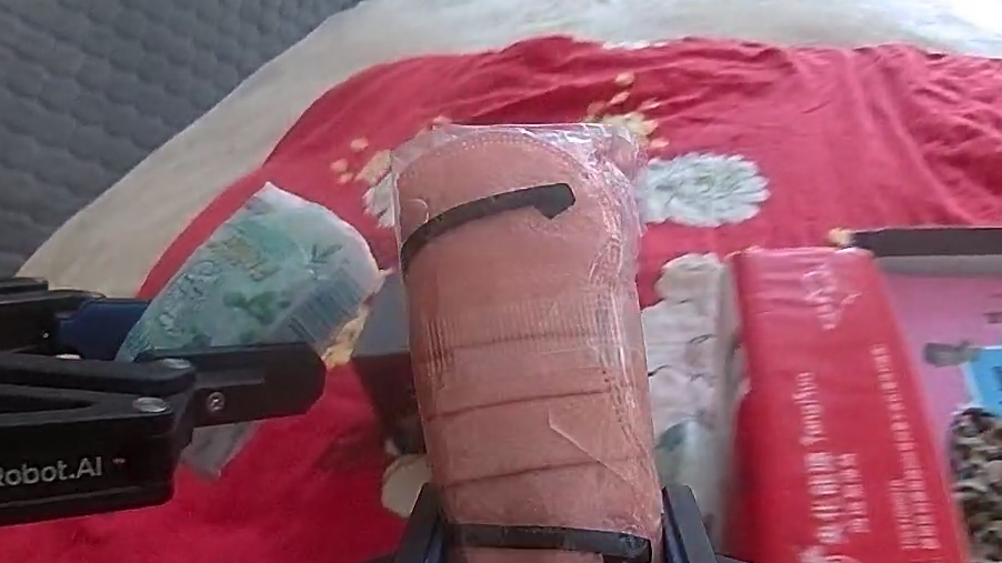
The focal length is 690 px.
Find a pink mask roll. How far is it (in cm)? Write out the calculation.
Pixel: (518, 224)
Edges: (420, 406), (647, 389)
Size in the image = √((647 − 420)² + (406 − 389)²) = 228 px
Actual size ≈ 3.7 cm
Distance = focal length × actual size ÷ size in the image = 690 × 3.7 ÷ 228 = 11.2 cm
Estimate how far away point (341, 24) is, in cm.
106.4
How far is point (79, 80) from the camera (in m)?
0.664
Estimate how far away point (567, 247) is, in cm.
11.1
